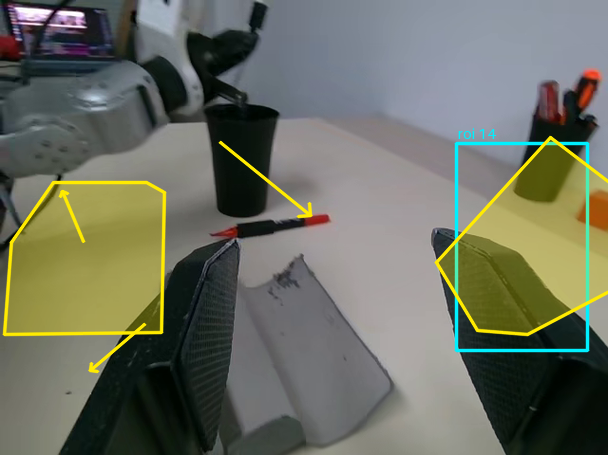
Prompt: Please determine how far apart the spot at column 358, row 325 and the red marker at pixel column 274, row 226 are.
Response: ~158 mm

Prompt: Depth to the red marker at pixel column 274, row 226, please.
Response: ~413 mm

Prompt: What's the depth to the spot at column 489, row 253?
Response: ~76 mm

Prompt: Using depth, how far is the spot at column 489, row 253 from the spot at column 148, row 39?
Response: ~339 mm

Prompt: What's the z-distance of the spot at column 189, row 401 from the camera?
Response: ~62 mm

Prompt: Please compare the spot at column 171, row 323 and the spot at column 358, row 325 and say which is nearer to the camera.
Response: the spot at column 171, row 323

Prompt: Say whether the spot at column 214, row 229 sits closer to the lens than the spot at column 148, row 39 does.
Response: nope

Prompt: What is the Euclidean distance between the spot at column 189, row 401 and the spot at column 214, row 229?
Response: ~357 mm

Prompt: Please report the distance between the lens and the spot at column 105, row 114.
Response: ~282 mm

